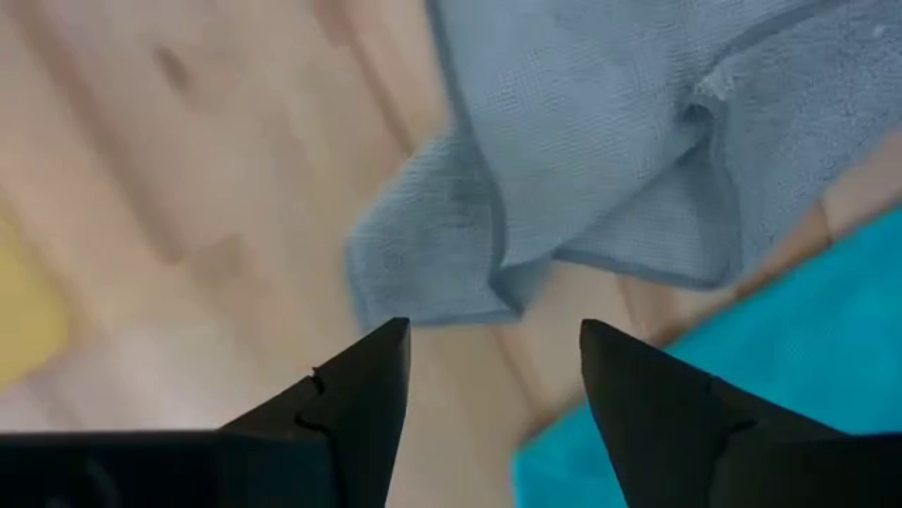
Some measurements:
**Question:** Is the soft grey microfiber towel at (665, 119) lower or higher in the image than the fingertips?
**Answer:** Higher.

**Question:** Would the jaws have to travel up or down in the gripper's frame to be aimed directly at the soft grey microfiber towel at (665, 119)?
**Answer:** Up.

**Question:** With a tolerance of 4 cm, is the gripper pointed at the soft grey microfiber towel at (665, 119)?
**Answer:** No.

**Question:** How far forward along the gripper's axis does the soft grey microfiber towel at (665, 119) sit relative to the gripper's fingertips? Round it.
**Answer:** 7 cm.

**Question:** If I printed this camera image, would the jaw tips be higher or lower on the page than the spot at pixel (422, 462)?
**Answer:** Higher.

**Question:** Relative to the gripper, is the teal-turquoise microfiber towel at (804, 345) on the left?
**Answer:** No.

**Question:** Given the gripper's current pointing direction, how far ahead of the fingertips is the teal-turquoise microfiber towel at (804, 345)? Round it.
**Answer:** 7 cm.

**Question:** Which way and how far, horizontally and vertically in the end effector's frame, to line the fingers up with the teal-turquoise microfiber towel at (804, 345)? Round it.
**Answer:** 13 cm right and 4 cm down.

